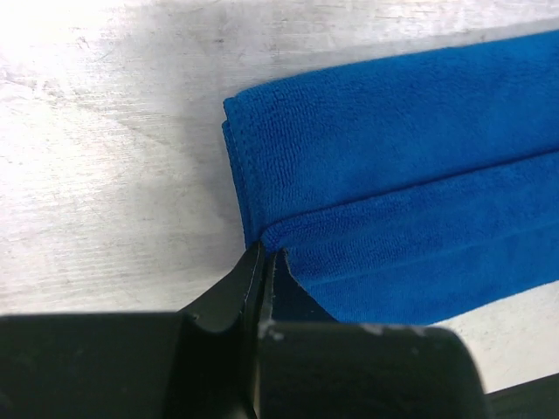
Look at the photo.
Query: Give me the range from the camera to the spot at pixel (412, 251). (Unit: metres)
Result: About 0.164 m
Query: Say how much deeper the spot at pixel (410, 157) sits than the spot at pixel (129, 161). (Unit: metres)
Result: About 0.021 m
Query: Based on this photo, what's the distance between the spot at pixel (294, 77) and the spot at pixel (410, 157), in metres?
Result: About 0.061 m
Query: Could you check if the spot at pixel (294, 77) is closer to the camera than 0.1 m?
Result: Nope
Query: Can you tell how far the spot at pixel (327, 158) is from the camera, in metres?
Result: About 0.138 m
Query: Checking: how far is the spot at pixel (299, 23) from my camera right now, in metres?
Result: About 0.121 m
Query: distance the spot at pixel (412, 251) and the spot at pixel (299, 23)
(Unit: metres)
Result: About 0.112 m
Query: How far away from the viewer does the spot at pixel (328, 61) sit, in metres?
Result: About 0.130 m
